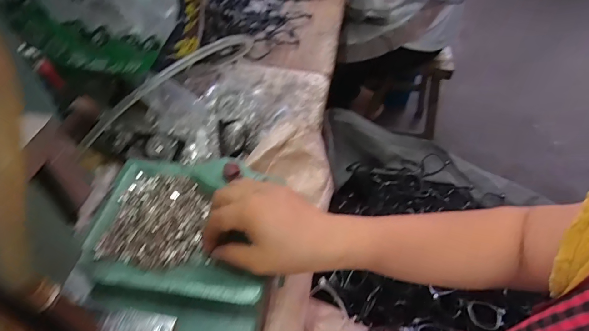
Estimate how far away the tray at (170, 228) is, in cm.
38.0
